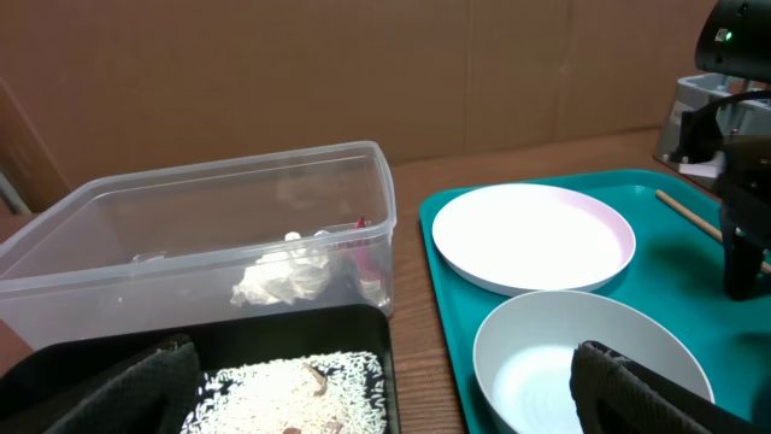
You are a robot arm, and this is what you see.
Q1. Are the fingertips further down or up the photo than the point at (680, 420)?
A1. up

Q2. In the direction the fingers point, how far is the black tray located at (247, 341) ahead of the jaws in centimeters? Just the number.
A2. 14.8

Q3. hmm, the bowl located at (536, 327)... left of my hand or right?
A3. right

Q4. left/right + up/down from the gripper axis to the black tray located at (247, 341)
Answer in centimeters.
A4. 10.2 to the left, 13.7 down

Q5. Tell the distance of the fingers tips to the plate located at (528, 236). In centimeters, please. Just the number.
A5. 33.7

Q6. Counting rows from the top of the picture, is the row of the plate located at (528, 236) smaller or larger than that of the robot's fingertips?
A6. smaller

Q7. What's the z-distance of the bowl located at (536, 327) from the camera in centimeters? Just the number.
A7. 27.1

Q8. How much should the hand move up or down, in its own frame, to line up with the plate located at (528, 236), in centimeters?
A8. 12.0 down

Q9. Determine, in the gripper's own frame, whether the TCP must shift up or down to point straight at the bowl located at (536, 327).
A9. down

